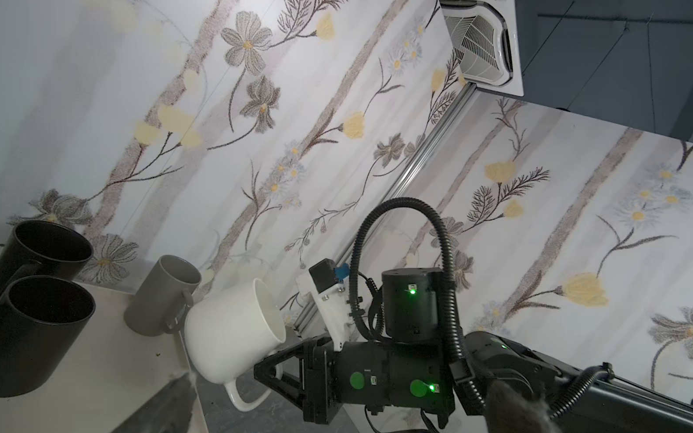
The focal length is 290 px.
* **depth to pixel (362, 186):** 0.923 m.
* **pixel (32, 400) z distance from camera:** 0.315 m.
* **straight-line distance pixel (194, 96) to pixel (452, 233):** 0.710 m.
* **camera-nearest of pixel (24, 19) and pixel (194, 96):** Pixel (24, 19).
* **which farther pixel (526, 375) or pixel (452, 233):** Pixel (452, 233).
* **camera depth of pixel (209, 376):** 0.304 m.
